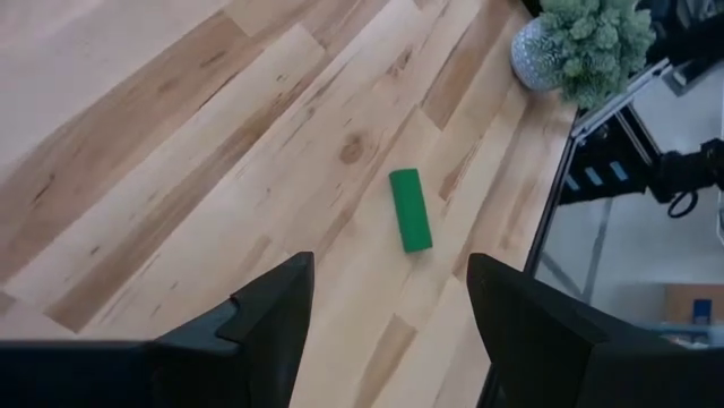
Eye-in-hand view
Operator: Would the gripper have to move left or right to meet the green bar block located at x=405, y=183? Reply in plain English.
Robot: From the hand's current position, the green bar block located at x=405, y=183 is to the right.
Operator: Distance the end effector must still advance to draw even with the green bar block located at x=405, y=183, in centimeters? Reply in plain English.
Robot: Projected onto the approach axis, the distance from the fingertips to the green bar block located at x=405, y=183 comes to 23.1 cm.
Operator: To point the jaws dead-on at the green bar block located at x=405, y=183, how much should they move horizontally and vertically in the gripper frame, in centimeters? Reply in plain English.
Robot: In the gripper's frame, pointing the fingers straight at the green bar block located at x=405, y=183 calls for a shift of 2.7 cm right and 4.0 cm down.
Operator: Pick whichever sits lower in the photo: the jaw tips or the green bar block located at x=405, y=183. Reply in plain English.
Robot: The jaw tips are lower in the photo.
